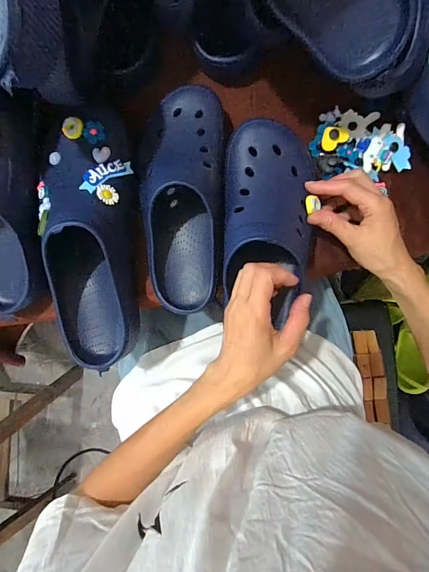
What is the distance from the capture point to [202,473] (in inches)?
12.11

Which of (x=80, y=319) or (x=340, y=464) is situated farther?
(x=80, y=319)

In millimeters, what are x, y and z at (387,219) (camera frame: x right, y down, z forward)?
(183, -70, 363)

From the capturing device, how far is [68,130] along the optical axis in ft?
1.259

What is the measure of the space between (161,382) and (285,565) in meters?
0.337

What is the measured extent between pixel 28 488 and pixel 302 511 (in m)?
1.264

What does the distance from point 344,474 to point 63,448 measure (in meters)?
1.181

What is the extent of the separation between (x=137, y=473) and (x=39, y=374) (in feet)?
3.252

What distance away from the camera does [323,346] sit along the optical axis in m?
0.503

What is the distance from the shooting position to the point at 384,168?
42.4 centimetres

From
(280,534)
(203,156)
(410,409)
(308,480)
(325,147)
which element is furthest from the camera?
(410,409)

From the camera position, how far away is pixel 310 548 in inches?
8.50

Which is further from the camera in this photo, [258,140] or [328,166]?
[328,166]

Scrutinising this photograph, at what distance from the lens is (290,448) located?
0.326m

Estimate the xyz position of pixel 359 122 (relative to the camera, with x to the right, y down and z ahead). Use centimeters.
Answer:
(17.8, -20.1, 42.2)

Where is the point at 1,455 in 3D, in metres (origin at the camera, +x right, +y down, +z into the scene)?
(-0.622, 0.495, 1.003)

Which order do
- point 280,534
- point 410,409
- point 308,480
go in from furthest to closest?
point 410,409 → point 308,480 → point 280,534

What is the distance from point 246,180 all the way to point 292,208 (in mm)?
59

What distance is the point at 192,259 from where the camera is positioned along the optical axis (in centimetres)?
42.6

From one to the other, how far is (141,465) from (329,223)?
32.4 cm

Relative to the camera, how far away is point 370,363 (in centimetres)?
62.9

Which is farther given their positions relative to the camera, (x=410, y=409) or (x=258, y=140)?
(x=410, y=409)

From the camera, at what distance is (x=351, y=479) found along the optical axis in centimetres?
27.6
